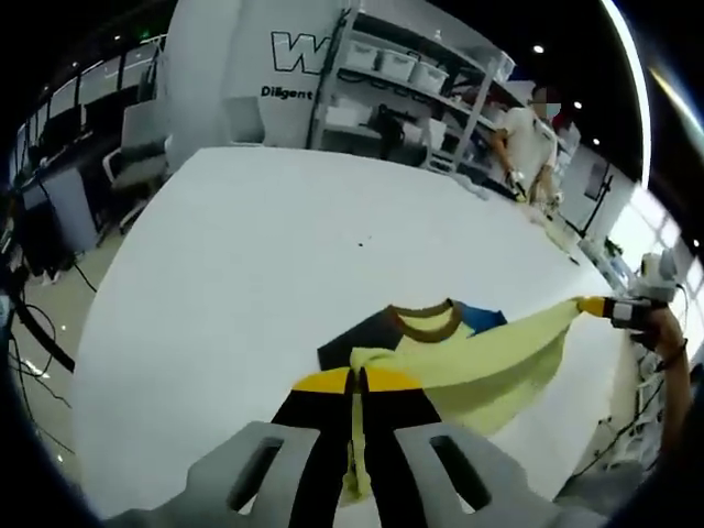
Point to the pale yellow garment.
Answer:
(484, 359)

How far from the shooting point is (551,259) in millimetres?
739

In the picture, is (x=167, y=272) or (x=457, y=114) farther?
(x=457, y=114)

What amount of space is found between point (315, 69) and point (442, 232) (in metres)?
2.301

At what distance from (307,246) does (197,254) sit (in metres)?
0.194

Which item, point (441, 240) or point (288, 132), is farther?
point (288, 132)

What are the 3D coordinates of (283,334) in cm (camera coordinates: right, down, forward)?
(-9.0, 8.8, 26.7)

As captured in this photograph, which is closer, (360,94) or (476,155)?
(360,94)

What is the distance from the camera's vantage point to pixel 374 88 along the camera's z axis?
2044mm

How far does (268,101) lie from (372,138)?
115.4cm

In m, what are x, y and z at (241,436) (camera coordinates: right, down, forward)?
(-0.035, 0.053, 0.050)

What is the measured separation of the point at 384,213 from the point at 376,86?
2360mm

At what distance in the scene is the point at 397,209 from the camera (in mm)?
602

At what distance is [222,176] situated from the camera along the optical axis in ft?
1.740

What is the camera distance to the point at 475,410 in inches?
8.58

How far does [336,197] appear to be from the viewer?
1.862ft

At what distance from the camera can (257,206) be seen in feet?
1.503

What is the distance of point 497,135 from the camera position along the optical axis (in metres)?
1.179

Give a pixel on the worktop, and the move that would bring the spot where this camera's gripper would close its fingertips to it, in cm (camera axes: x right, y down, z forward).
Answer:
[265,253], offset (-14.7, -6.7, 23.8)
